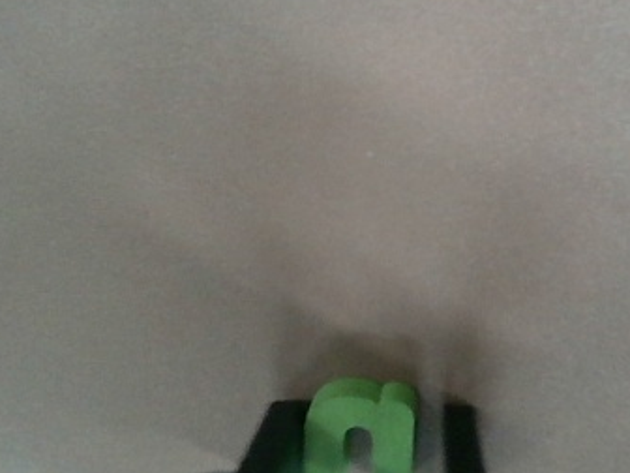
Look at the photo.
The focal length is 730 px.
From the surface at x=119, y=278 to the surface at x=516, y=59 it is 9.3cm.
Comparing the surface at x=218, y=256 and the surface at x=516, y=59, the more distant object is the surface at x=218, y=256.
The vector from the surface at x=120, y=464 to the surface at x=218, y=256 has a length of 5.7cm.
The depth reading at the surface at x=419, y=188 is 14.1cm.
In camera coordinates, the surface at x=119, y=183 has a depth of 15.4cm.
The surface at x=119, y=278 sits 16.0cm from the camera.
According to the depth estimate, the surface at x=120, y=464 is 17.5cm from the camera.
